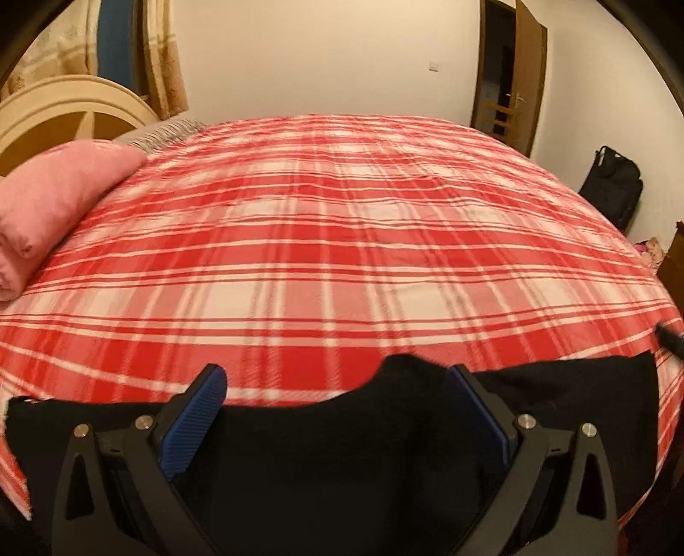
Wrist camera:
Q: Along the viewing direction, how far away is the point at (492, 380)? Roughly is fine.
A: 6 inches
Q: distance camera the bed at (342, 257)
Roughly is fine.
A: 10 inches
